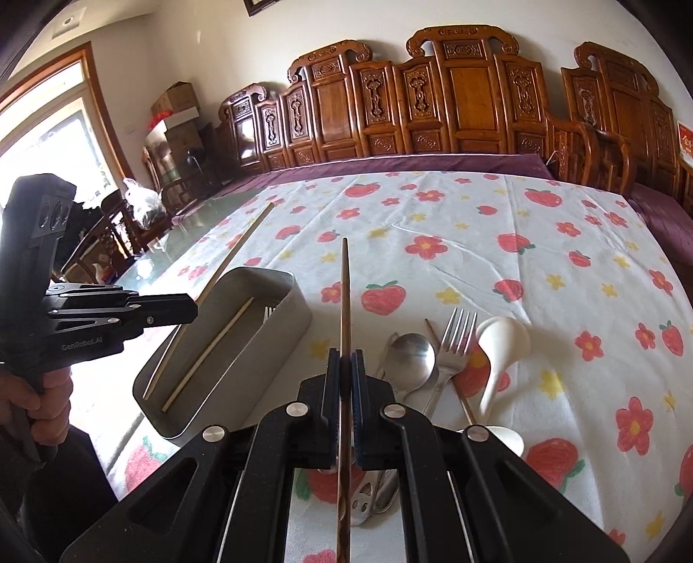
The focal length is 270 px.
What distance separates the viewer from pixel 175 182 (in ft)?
4.790

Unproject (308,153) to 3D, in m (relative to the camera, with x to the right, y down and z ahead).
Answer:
(-0.210, -0.797, 1.370)

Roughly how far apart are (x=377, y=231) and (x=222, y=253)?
1.043ft

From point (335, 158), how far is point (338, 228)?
3.513 ft

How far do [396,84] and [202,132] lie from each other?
5.105 feet

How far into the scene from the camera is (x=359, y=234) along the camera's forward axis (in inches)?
16.18

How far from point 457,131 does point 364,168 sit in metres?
0.465

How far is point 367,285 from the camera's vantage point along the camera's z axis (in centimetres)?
31.8

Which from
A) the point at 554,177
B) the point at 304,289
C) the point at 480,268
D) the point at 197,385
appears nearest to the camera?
the point at 197,385

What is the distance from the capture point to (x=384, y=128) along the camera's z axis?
1.106m

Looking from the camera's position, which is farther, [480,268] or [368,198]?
[368,198]

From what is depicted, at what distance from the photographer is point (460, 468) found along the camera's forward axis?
0.198 feet

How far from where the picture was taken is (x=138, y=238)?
1.229 meters

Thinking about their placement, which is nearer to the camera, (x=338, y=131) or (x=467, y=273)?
(x=467, y=273)

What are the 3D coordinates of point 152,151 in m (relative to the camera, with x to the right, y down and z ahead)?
(-1.476, -1.084, 1.437)

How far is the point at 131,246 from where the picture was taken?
123.6 centimetres

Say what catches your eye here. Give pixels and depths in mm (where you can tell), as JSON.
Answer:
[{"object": "tray", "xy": [277, 329], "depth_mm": 245}, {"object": "dark brown chopstick", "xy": [345, 299]}]

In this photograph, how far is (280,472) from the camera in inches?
2.14
